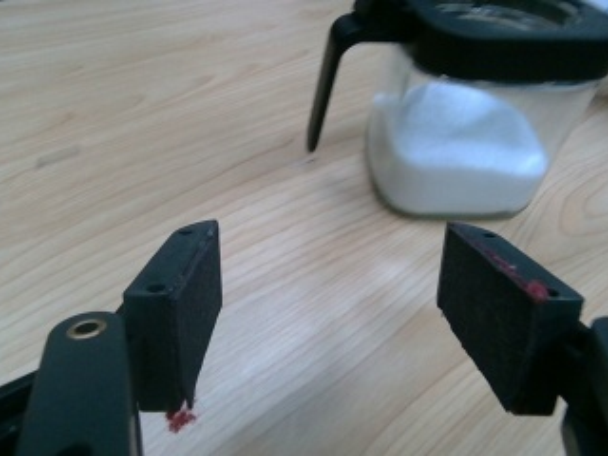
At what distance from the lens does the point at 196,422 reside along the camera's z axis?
0.121 metres

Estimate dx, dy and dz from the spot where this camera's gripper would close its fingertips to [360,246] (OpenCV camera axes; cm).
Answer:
(1.8, 0.0, 6.2)

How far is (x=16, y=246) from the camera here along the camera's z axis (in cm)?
16.4

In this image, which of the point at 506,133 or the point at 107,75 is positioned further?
the point at 107,75

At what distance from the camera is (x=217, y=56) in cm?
30.4

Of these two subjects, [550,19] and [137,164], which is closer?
[550,19]

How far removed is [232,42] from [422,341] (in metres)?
0.275

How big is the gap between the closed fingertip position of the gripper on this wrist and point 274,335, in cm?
4.5

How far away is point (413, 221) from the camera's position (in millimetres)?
189

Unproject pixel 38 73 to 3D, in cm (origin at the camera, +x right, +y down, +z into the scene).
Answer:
(-17.9, -10.5, 27.1)

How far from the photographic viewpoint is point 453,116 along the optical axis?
164 mm

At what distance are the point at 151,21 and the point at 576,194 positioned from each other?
0.339m

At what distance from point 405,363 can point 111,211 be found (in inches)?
5.43

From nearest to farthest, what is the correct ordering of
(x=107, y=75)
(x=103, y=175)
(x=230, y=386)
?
(x=230, y=386), (x=103, y=175), (x=107, y=75)

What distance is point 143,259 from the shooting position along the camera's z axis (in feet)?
0.536

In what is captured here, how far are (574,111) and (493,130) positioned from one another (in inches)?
1.11

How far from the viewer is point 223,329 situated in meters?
0.143

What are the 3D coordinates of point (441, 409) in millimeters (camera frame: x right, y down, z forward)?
(43, 56, 129)

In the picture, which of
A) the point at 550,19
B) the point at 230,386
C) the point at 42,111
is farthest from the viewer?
the point at 42,111

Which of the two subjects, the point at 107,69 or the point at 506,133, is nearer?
the point at 506,133

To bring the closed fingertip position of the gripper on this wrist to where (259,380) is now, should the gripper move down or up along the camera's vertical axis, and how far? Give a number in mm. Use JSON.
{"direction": "down", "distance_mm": 41}

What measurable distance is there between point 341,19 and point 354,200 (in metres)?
0.078

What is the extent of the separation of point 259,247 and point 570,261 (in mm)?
132

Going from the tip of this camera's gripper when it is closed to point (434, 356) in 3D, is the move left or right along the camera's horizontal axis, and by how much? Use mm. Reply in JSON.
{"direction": "right", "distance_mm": 38}

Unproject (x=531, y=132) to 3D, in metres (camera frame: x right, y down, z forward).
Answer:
(0.088, -0.037, 0.162)

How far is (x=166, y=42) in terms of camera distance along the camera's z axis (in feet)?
1.043

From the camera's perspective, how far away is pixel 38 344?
135mm
